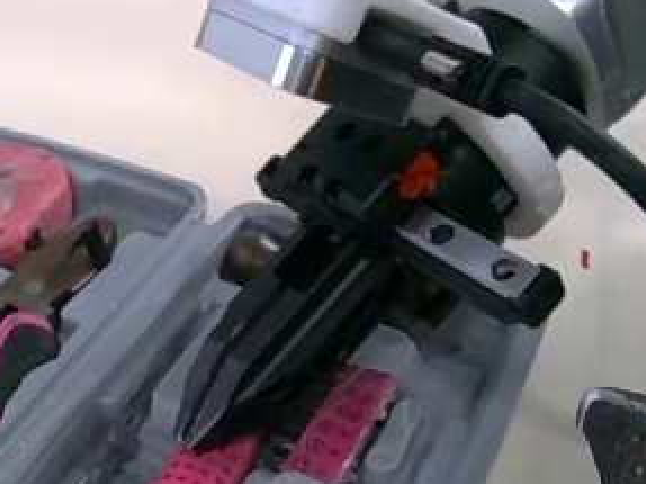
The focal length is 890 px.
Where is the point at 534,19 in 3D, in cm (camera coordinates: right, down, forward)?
(5.1, -5.4, 23.6)

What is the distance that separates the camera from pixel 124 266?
304mm

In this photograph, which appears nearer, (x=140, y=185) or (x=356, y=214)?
(x=356, y=214)

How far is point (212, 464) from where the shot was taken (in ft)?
0.785

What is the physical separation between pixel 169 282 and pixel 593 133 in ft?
0.489

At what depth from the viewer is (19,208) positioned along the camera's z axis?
1.050ft

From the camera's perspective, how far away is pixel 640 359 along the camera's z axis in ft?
1.051

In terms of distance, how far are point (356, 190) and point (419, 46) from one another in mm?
53

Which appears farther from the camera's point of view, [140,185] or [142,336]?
[140,185]

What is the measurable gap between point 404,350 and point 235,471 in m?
0.070

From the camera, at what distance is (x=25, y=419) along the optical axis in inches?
9.70

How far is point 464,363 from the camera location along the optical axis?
288mm

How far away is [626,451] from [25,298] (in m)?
0.231

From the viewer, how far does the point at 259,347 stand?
0.244 metres

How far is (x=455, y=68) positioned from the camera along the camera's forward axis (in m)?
0.193

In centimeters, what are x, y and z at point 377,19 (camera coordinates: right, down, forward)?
(1.0, -4.3, 18.2)

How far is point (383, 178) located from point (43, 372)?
0.118 metres

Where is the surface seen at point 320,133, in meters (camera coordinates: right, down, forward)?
(-0.001, -0.029, 0.251)

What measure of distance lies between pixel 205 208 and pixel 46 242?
0.201ft

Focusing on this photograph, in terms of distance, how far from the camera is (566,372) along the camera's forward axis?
0.310m
